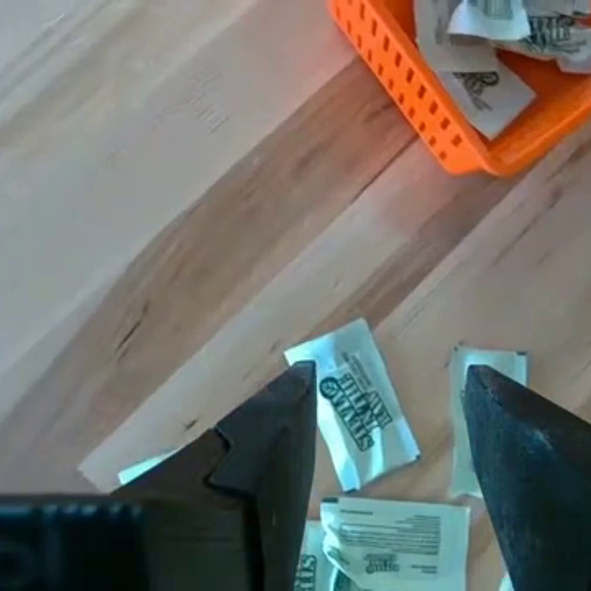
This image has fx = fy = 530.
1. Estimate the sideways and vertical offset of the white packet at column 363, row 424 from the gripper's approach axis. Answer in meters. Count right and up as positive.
(-0.005, -0.065)
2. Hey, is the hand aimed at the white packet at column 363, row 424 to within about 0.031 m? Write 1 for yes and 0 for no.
0
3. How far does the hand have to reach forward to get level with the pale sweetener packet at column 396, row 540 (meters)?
0.069
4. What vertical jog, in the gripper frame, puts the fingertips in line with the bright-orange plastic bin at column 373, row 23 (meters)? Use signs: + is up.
0.084
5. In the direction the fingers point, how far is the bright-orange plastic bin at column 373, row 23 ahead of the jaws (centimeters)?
11.1
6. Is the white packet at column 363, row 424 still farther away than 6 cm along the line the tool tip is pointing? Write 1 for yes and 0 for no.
1
